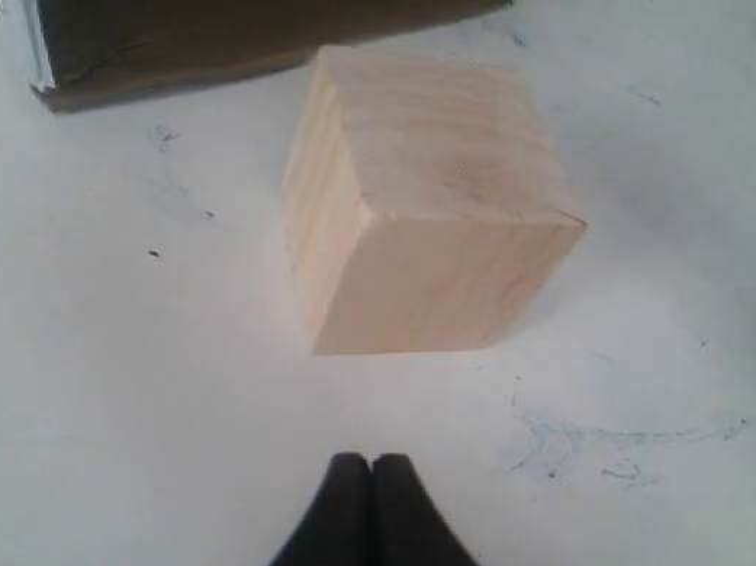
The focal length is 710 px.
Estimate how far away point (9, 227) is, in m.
0.210
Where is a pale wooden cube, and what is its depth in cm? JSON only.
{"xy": [428, 209], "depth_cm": 16.4}
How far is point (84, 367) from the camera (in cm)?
19.2
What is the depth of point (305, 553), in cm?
8.5
